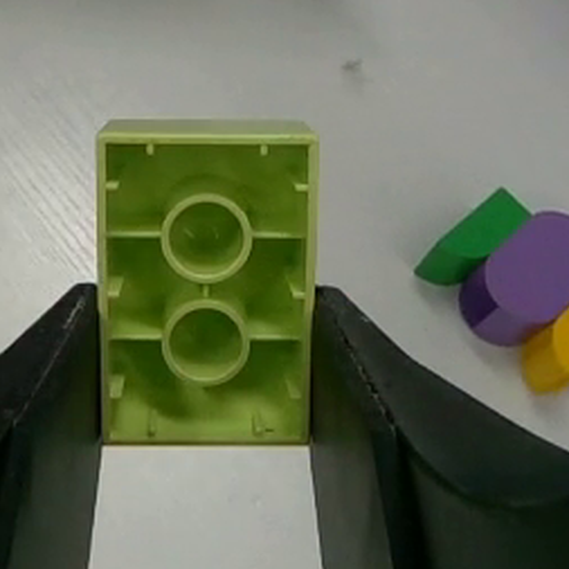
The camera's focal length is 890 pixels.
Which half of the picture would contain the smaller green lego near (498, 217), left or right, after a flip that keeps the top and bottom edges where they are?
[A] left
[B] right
[A] left
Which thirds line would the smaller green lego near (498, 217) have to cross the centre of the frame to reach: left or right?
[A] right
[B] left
[B] left
